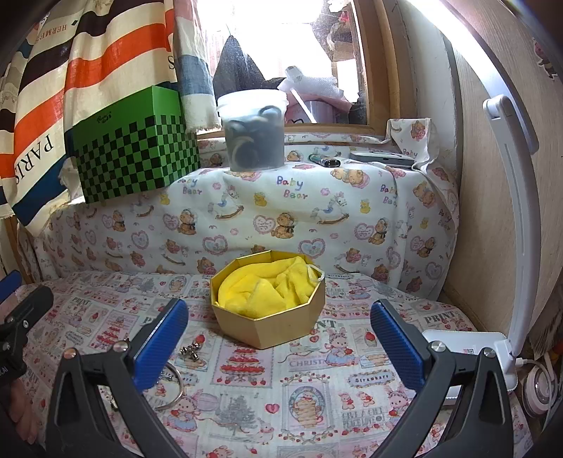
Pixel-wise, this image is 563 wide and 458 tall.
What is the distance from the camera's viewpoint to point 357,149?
32.2 cm

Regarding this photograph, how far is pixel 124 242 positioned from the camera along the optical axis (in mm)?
289

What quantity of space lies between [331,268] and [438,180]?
200 mm

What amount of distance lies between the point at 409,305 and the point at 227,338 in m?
0.229

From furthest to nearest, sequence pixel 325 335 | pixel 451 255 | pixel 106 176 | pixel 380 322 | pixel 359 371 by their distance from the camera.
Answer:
1. pixel 451 255
2. pixel 106 176
3. pixel 325 335
4. pixel 359 371
5. pixel 380 322

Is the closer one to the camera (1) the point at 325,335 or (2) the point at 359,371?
(2) the point at 359,371

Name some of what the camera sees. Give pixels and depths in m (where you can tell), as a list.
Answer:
- lighter (325, 161): 0.256 m
- white lamp stand (528, 218)
- box (271, 326): 0.175 m
- bangle (174, 384)

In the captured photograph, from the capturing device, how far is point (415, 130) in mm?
258

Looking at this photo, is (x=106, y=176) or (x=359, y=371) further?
(x=106, y=176)

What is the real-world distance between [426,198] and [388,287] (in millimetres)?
134

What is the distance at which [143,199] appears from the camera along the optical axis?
0.848ft

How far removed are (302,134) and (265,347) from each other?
315 mm

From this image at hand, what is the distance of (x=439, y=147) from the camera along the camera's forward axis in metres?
0.233

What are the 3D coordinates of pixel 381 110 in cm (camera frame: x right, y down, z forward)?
(19.9, -25.0, 33.4)

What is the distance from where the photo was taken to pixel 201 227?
0.902ft

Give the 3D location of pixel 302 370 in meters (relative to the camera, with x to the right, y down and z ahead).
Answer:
(0.019, 0.114, 0.161)

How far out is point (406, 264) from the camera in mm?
293

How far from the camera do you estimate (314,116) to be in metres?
0.391
